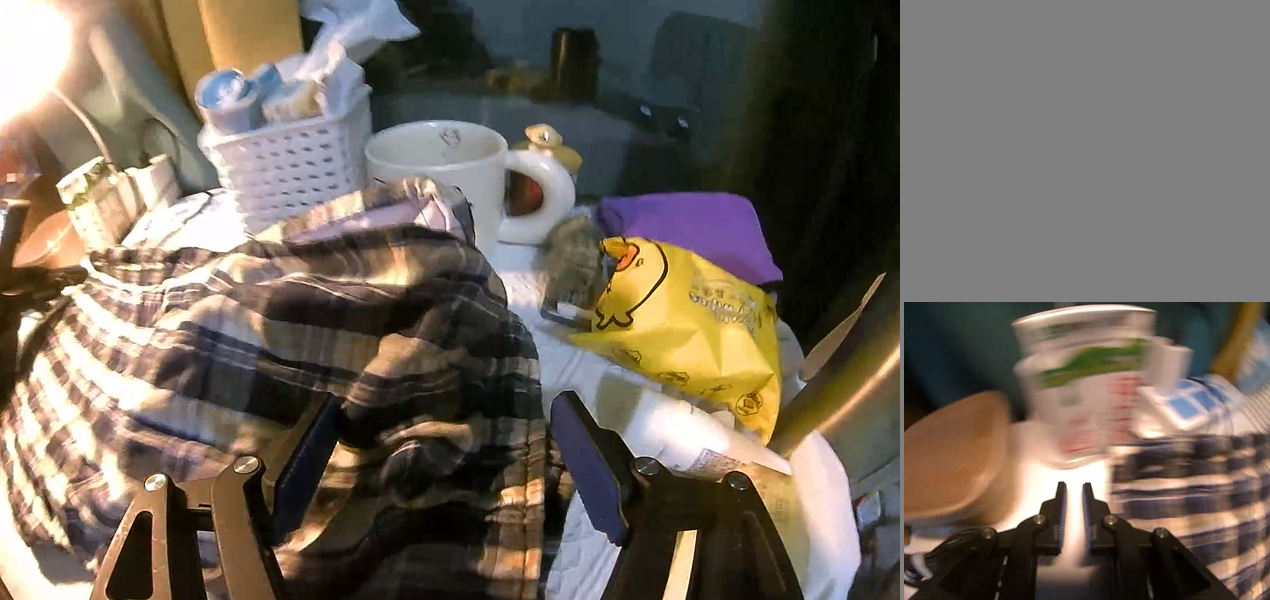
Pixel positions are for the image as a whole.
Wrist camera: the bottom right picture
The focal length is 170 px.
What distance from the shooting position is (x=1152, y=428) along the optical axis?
14.8 centimetres

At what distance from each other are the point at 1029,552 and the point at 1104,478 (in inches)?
3.33

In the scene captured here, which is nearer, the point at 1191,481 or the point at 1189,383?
the point at 1191,481

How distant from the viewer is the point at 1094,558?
3.69 inches

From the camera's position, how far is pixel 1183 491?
10.6 centimetres

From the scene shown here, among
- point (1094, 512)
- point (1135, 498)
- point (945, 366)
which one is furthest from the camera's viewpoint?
point (945, 366)

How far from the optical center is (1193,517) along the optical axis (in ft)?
0.32

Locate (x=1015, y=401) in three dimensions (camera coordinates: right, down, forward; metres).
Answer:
(-0.091, -0.063, 0.192)

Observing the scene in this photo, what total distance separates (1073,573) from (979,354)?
222 mm

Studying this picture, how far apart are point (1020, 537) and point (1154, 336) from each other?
0.691 feet

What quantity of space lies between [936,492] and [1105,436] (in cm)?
18.8

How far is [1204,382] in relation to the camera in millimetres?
167

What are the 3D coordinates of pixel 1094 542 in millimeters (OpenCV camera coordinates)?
(4, 41, 66)

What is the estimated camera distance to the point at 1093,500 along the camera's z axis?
0.312ft

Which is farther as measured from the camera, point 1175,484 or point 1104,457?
point 1104,457

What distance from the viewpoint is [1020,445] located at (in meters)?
0.15

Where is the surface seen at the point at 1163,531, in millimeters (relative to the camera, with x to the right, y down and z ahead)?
(38, 38, 67)

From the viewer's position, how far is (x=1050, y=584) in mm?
82

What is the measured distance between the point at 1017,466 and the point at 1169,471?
12.4cm

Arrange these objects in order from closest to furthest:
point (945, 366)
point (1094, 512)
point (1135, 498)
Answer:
point (1094, 512) < point (1135, 498) < point (945, 366)

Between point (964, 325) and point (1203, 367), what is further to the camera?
point (1203, 367)

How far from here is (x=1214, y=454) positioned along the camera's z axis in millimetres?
115

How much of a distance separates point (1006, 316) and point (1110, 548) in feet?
0.65
